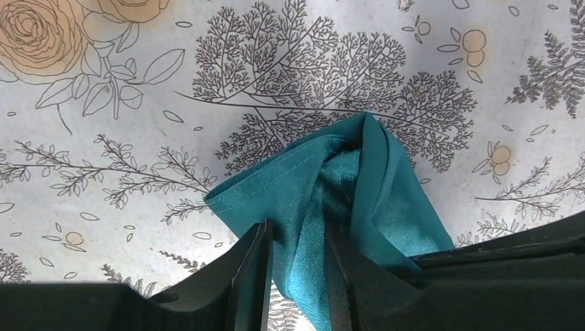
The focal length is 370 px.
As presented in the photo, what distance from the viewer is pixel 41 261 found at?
0.570ft

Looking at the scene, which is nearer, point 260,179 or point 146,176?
point 260,179

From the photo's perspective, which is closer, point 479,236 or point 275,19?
point 275,19

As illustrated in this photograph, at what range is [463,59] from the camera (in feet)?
0.534

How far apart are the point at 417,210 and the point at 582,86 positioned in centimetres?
10.0

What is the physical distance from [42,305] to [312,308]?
13.8cm

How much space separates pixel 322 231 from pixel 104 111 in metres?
0.102

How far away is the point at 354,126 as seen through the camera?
147 mm

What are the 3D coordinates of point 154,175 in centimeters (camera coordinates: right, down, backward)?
(-6.2, 0.5, -16.5)

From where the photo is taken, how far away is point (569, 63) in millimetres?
169

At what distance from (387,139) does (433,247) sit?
72mm

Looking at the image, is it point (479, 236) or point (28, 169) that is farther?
point (479, 236)

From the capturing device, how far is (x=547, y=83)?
0.171m

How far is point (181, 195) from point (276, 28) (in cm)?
8.5

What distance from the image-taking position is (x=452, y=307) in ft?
0.105

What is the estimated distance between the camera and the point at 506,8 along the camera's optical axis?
0.515ft

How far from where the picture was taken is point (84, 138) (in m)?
0.156

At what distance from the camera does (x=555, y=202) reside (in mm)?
197

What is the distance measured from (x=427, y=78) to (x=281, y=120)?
0.068 meters

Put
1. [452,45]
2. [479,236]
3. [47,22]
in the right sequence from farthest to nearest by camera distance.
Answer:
[479,236]
[452,45]
[47,22]

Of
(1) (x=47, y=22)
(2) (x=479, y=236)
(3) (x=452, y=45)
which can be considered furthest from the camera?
(2) (x=479, y=236)

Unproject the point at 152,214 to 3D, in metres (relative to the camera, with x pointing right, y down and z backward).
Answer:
(-0.065, 0.023, -0.172)

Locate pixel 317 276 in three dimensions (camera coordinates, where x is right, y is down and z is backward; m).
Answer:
(0.010, 0.046, -0.150)
